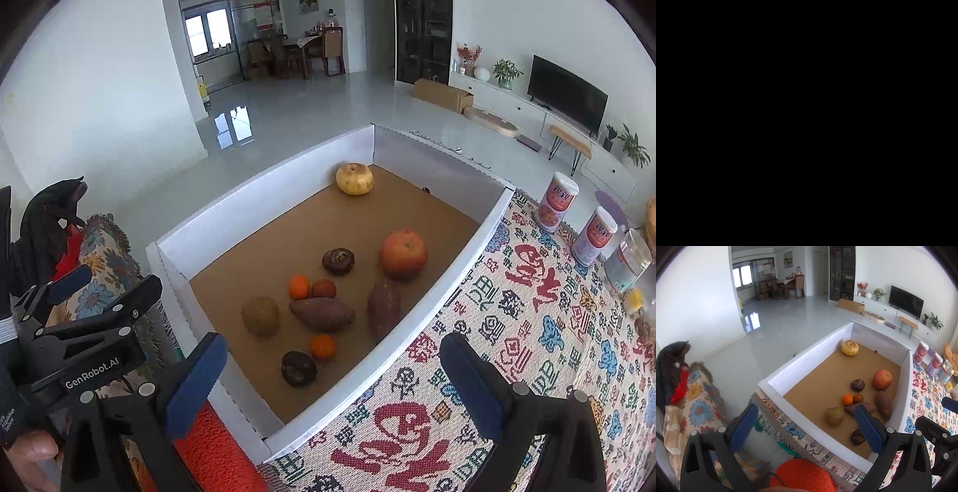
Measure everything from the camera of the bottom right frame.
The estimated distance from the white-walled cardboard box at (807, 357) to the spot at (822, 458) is twenty-six centimetres.
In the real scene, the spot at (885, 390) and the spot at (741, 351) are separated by one hundred sixty-four centimetres, point to point.
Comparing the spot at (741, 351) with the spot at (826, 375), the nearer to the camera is the spot at (826, 375).
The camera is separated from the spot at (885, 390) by thirty-two centimetres.
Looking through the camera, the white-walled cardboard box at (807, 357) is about thirty-two centimetres away.
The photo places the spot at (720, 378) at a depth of one hundred ten centimetres.
